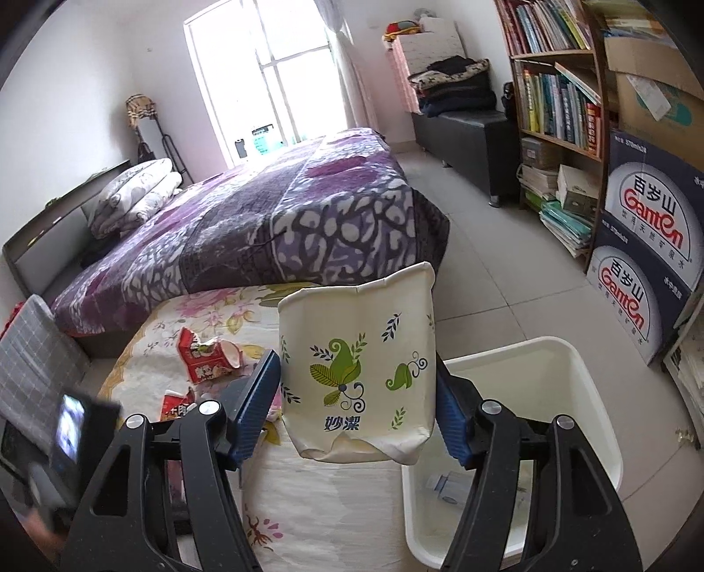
- What's the depth of the spot at (174, 155) in this frame?
[a] 39 inches [b] 82 inches [c] 9 inches [d] 19 inches
- [b]
- What's the z-distance of the spot at (312, 164) from the camera?
[a] 33 inches [b] 15 inches [c] 7 inches
- [a]
- The spot at (288, 114) and the spot at (309, 368): distance?
[a] 47 inches [b] 102 inches
- [b]
- Tell me the distance from the camera to the spot at (360, 269).
[a] 28 inches [b] 13 inches [c] 19 inches [d] 9 inches
- [c]
- How far off is the spot at (257, 379) from whoever took this picture?
[a] 2 inches [b] 16 inches [c] 7 inches [d] 4 inches
- [d]
